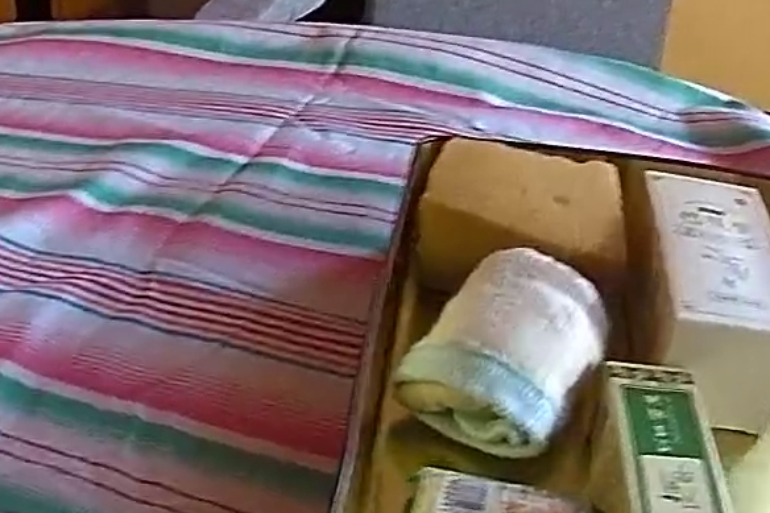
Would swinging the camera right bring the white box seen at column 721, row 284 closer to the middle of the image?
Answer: yes
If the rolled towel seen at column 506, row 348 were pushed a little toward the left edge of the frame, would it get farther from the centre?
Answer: no
